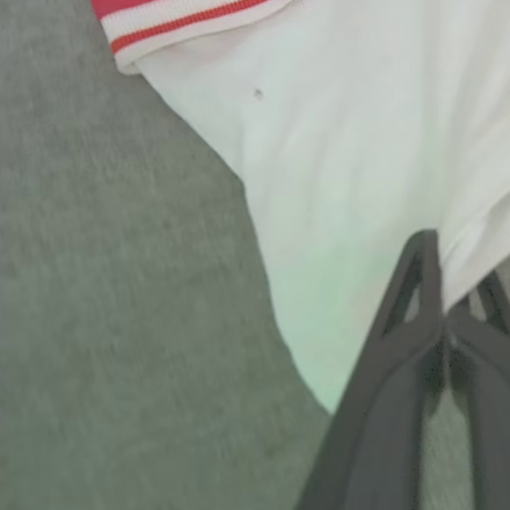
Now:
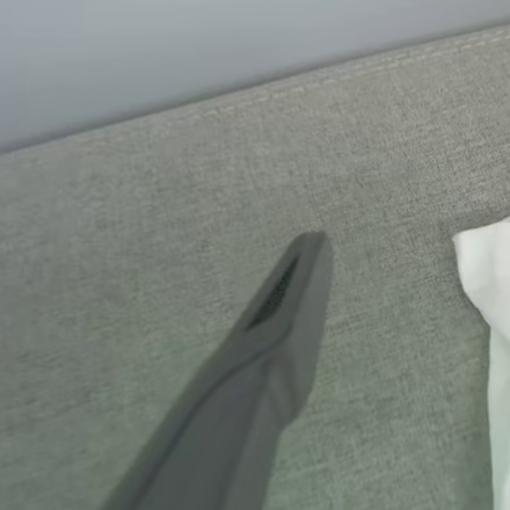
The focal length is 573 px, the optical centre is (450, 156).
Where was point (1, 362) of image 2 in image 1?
out of view
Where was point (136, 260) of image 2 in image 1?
out of view
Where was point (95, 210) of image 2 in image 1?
out of view
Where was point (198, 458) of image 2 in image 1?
on the gripper
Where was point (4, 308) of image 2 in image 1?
out of view
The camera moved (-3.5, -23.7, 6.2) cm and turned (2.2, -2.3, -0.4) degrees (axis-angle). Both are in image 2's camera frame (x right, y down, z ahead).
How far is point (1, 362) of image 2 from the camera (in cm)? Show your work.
Match in image 1: out of view, so can't triangulate
Depth ~ 16.3 cm
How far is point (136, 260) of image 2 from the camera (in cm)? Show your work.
Match in image 1: out of view, so can't triangulate
Depth ~ 17.7 cm
